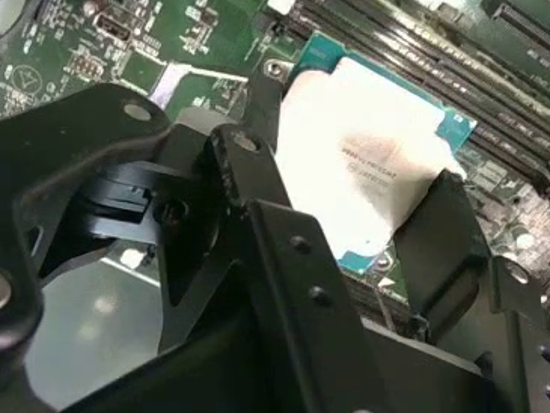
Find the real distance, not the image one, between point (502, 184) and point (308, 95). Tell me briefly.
approx 16.4 centimeters
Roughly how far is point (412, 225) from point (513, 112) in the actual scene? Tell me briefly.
Around 12.4 centimeters.
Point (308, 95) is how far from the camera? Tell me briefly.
Depth: 13.4 centimeters.
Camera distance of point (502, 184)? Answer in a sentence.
It's about 26.6 centimeters away.
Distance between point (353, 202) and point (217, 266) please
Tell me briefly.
roughly 6.2 centimeters
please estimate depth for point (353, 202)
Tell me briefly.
About 14.8 centimeters from the camera.
